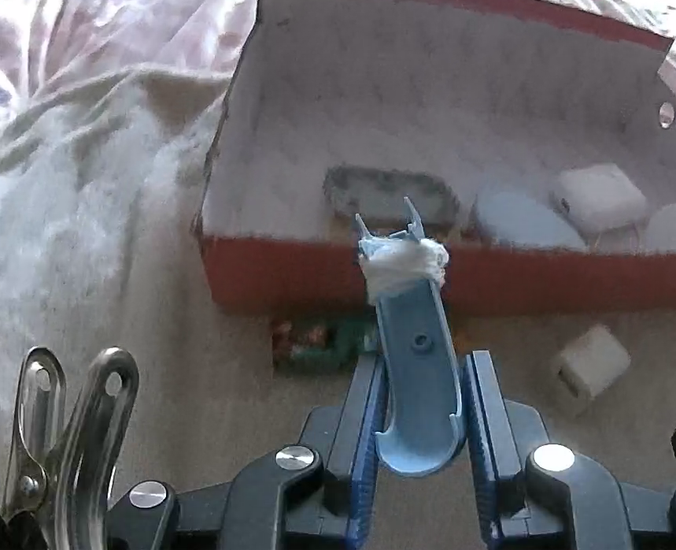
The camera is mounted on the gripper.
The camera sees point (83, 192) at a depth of 23.4 centimetres.
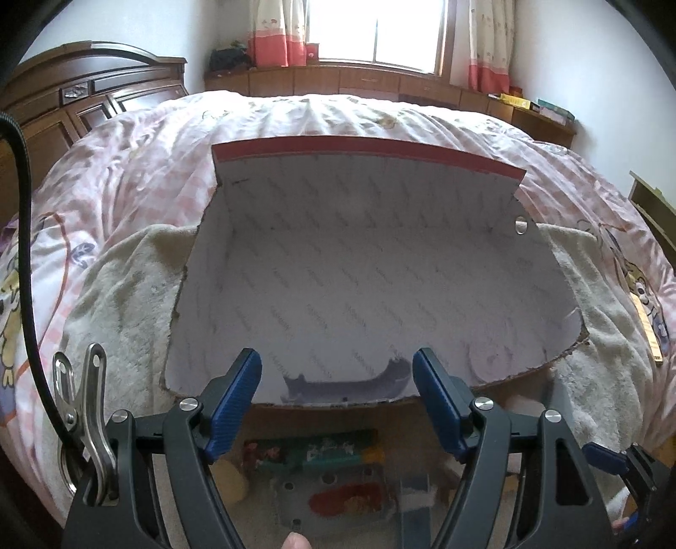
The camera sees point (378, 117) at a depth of 42.5 centimetres.
